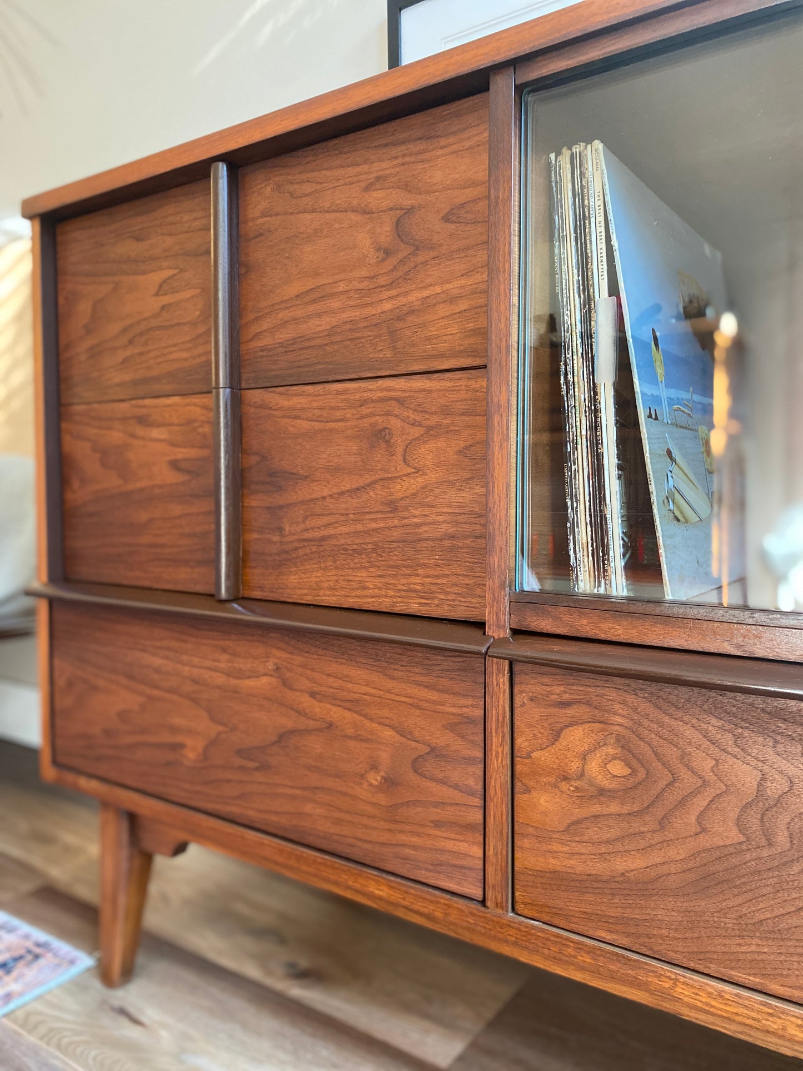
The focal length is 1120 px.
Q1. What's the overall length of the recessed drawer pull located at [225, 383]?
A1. The estimate for the length of the recessed drawer pull located at [225, 383] is 34.3cm.

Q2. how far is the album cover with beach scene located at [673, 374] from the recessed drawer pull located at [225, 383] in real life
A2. The direct distance between the recessed drawer pull located at [225, 383] and the album cover with beach scene located at [673, 374] works out to 34.2cm.

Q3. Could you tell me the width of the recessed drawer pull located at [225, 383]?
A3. The recessed drawer pull located at [225, 383] is roughly 2.0cm across.

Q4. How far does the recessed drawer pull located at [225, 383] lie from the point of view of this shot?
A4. Along the camera's viewing axis, the recessed drawer pull located at [225, 383] is 87.8cm out.

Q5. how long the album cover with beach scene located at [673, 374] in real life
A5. The length of the album cover with beach scene located at [673, 374] is about 32.8cm.

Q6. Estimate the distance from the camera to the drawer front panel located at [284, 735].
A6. The distance between the camera and the drawer front panel located at [284, 735] comes out to 86.0cm.

